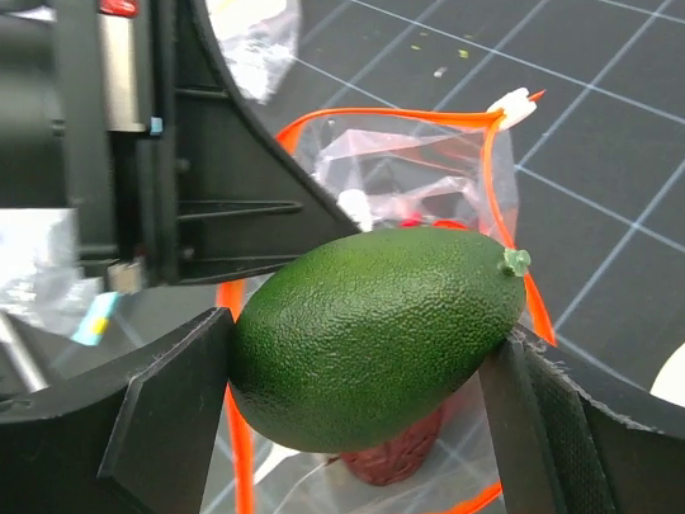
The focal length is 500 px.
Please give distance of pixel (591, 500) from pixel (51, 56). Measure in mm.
162 millimeters
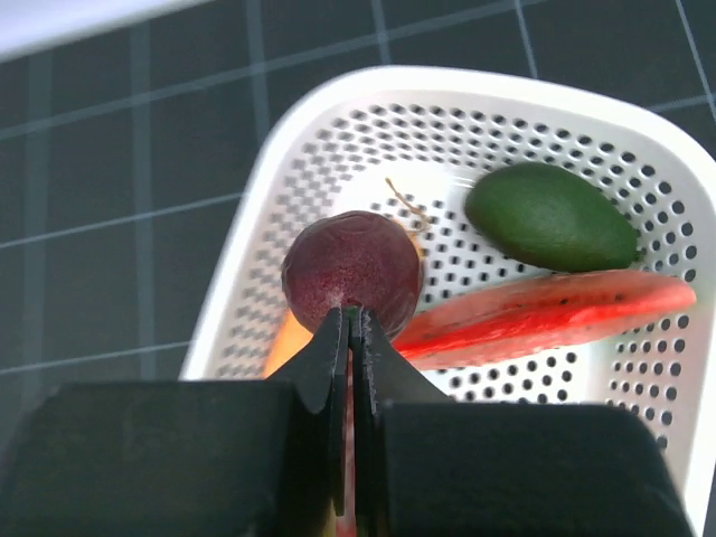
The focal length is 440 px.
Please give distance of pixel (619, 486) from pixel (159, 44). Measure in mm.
457 millimeters
